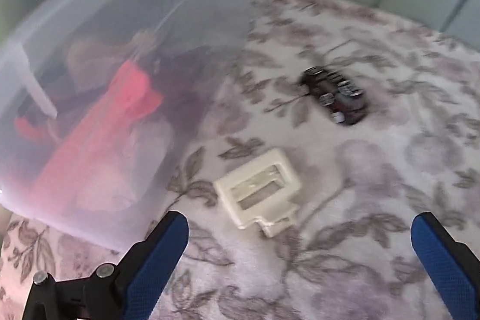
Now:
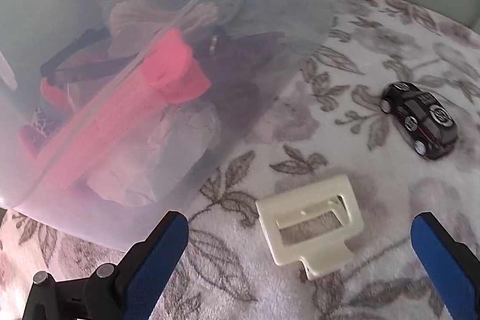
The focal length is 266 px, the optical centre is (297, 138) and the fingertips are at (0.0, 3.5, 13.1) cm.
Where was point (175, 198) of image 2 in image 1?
[150, 197]
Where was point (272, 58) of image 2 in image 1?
[204, 68]
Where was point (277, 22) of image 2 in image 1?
[202, 36]
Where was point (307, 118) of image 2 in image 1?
[241, 112]
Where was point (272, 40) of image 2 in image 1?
[202, 53]
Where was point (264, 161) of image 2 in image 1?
[214, 153]
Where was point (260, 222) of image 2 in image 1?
[220, 200]
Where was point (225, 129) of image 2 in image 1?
[177, 133]
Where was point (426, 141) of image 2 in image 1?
[342, 111]
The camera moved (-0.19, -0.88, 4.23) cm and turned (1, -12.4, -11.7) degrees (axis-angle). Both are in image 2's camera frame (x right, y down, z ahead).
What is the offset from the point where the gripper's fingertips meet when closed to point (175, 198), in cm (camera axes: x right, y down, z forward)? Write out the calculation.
Match in image 1: (150, 197)
Lens distortion: too large to triangulate
Estimated depth ≈ 14.3 cm
Right of the camera ≈ -7.2 cm
Down from the camera ≈ 3.6 cm
Offset = (right, down, depth) − fingertips = (-7.2, 3.6, 14.3) − (0.0, 3.5, 13.1) = (-7.2, 0.1, 1.2) cm
If I closed now, would that point be between the fingertips? no
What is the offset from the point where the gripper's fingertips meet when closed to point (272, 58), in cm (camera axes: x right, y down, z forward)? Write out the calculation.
Match in image 1: (204, 68)
Lens distortion: small
Without the rotation = (204, 68) rotated by (-1, 12.4, 11.7) degrees = (279, 65)
Parallax in x = 279 − 272 = 7 px, too small to triangulate
Estimated depth ≈ 17.2 cm
Right of the camera ≈ -1.7 cm
Down from the camera ≈ -5.3 cm
Offset = (right, down, depth) − fingertips = (-1.7, -5.3, 17.2) − (0.0, 3.5, 13.1) = (-1.7, -8.8, 4.1) cm
If I closed now, would that point be between the fingertips? no
